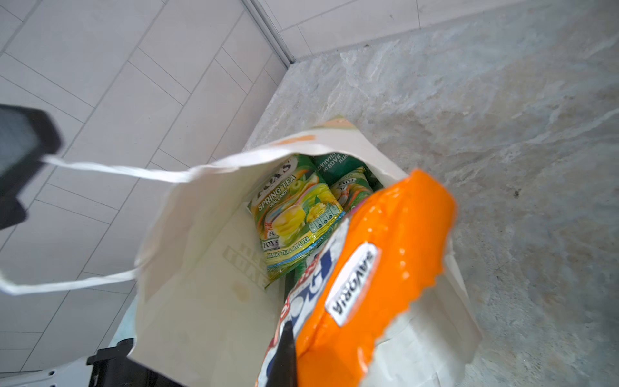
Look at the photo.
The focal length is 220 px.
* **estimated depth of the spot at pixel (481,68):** 12.5 inches
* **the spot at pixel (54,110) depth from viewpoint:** 17.0 inches
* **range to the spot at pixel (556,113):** 9.7 inches
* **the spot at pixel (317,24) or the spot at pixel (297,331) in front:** the spot at pixel (297,331)
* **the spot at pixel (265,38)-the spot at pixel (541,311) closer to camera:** the spot at pixel (541,311)
